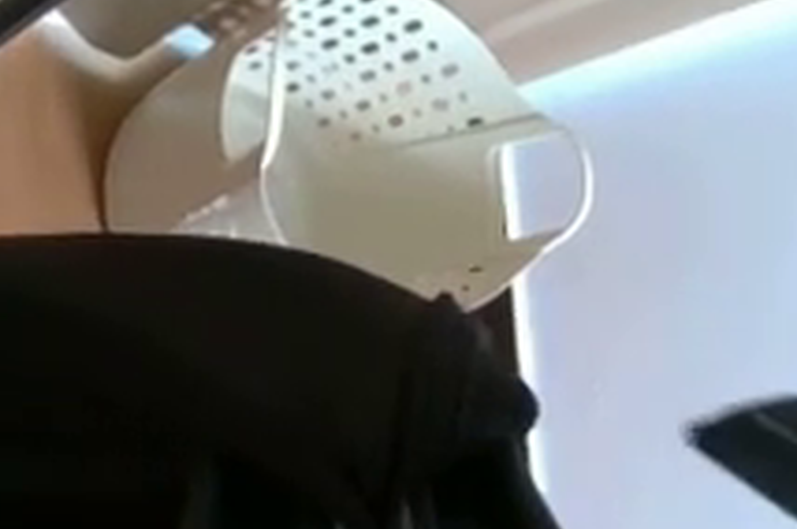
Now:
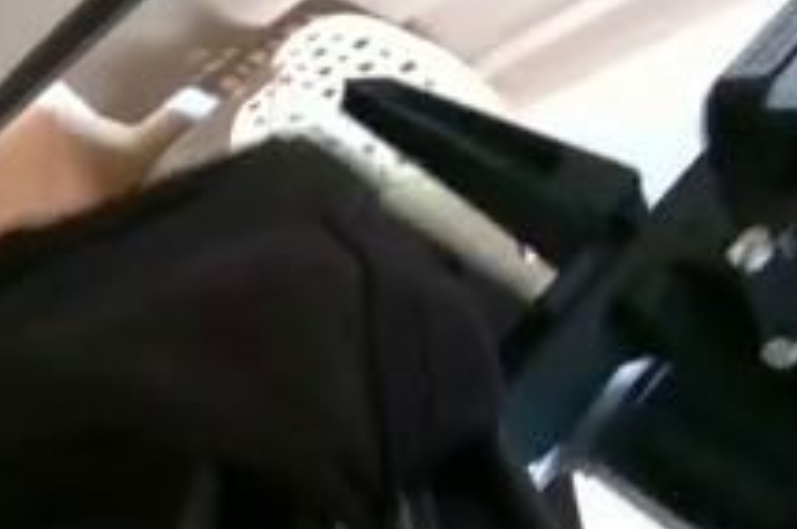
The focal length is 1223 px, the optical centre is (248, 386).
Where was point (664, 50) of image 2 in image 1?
[669, 42]
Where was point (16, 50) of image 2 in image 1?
out of view
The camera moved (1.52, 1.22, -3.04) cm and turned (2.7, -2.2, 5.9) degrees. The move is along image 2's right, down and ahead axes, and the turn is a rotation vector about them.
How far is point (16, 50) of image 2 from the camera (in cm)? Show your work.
Match in image 1: out of view, so can't triangulate
Depth by eye ≈ 123.7 cm
